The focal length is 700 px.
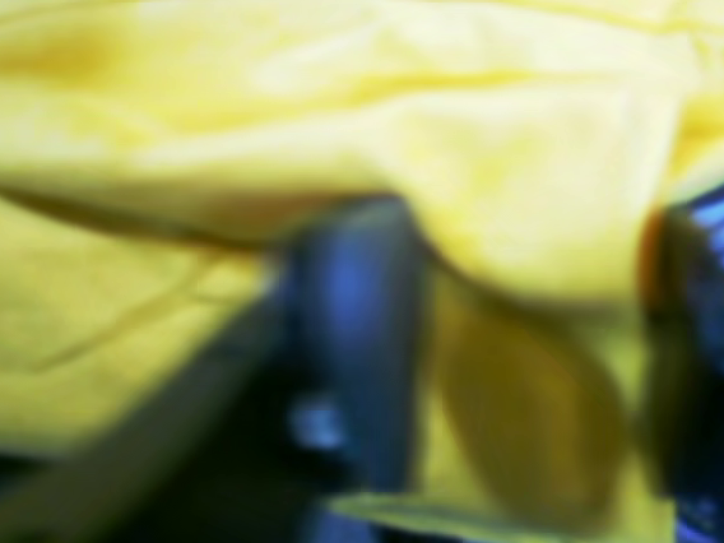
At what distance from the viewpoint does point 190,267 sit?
0.396 ft

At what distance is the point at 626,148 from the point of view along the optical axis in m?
0.093

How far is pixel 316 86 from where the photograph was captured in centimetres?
10.9

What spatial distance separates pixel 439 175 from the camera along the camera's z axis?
103 millimetres

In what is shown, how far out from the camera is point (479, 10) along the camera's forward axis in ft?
0.327

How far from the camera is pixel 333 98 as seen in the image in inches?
4.25

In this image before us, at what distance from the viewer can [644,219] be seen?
0.093 m

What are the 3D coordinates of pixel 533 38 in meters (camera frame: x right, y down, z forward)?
(0.024, -0.033, 0.097)

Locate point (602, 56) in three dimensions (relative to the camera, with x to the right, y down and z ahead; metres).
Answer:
(0.033, -0.030, 0.094)

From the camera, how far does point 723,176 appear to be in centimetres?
9.1

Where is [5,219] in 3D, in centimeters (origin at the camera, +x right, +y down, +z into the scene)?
(-5.5, -0.8, 12.8)

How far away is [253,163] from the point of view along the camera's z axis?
4.38 inches
